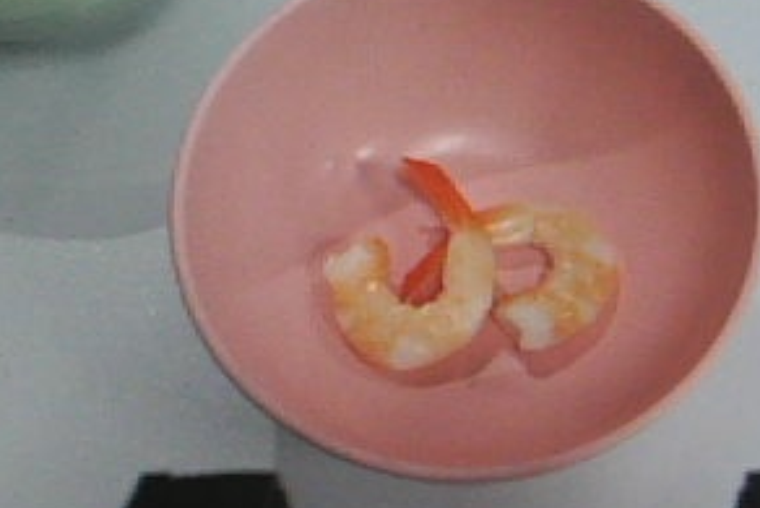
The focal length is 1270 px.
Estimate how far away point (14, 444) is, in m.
0.325
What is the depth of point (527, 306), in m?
0.321
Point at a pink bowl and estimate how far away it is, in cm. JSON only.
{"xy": [519, 69], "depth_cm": 33.4}
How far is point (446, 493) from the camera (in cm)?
31.8
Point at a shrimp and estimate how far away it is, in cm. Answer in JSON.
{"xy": [576, 290], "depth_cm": 32.2}
